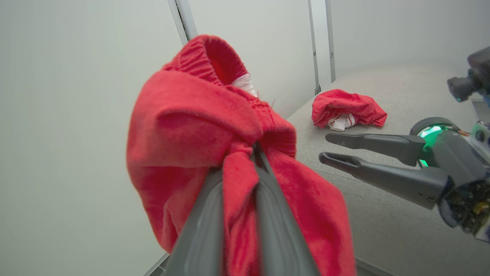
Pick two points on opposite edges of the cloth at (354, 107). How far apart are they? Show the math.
Real size: about 18.0 cm
Opposite edges: (312, 108), (380, 107)
Apparent size = sqrt((380 - 312)^2 + (108 - 107)^2) = 68 px
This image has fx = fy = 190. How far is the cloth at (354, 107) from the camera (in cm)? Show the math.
Distance from the camera = focal length * real size / apparent size = 190 * 18.0 / 68 = 50.3 cm
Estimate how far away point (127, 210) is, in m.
0.55
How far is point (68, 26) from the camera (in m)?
0.41
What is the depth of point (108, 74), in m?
0.49
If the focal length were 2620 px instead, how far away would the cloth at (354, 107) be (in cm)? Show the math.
Distance from the camera = focal length * real size / apparent size = 2620 * 18.0 / 68 = 693.5 cm
